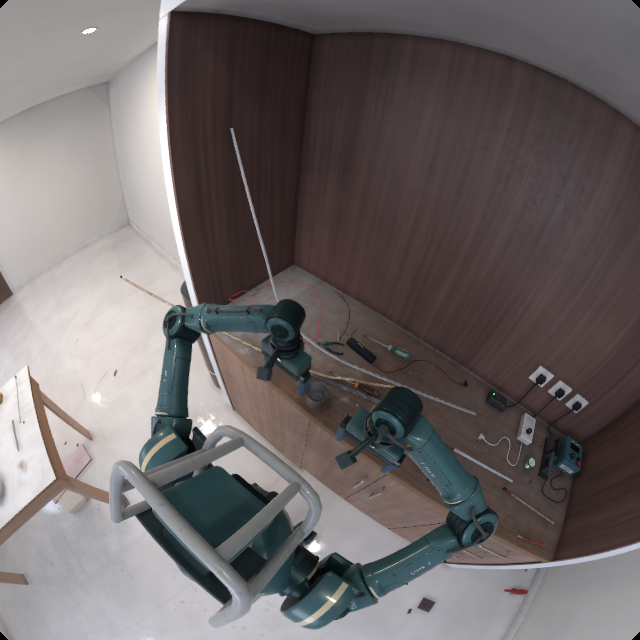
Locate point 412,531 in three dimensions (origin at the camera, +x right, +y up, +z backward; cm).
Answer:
(47.3, -108.1, -102.2)

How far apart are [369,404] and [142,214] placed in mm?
3743

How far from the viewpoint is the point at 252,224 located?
1051 millimetres

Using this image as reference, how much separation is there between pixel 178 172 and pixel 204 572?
3.062 feet

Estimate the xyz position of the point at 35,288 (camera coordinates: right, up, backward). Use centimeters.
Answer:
(-418.7, 46.4, -234.7)

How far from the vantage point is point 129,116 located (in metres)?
1.902

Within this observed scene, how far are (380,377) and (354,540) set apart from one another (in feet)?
3.776

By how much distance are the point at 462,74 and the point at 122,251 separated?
414.2 cm

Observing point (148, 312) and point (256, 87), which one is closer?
point (256, 87)

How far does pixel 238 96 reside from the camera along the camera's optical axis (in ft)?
2.089

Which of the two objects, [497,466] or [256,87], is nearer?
[256,87]

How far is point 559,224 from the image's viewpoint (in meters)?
0.551

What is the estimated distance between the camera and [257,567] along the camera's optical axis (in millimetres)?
251

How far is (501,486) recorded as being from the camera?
0.696 meters

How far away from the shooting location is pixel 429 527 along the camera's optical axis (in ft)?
2.832

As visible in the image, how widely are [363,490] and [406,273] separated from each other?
976 millimetres

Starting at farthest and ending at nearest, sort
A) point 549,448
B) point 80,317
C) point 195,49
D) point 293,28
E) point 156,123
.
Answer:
point 80,317, point 156,123, point 549,448, point 293,28, point 195,49

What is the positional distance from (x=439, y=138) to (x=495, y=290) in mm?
556

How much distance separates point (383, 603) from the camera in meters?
0.933

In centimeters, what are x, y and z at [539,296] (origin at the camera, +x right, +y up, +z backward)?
(75.3, 8.1, -70.7)

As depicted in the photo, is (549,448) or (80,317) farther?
(80,317)

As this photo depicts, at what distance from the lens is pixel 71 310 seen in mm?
2195

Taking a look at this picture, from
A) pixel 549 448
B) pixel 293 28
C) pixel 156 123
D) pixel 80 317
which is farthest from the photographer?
pixel 80 317
